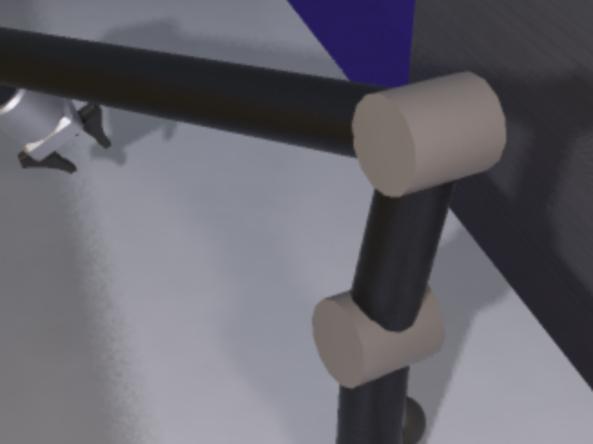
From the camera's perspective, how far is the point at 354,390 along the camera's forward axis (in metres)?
0.769

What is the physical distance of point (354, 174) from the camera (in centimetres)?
132.9

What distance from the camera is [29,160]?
1.106m

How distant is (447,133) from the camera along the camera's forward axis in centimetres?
63.1

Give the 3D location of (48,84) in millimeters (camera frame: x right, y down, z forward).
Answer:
(-185, -103, 854)

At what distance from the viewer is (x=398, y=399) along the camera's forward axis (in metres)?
0.774

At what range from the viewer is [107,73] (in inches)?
31.64

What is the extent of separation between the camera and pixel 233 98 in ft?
2.387

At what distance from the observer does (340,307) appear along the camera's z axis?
28.92 inches

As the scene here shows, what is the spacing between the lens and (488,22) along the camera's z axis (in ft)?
5.939

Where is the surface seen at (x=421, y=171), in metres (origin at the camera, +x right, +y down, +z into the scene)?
(0.069, -0.028, 0.629)

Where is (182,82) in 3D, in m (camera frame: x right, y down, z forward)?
(-0.076, -0.093, 0.758)
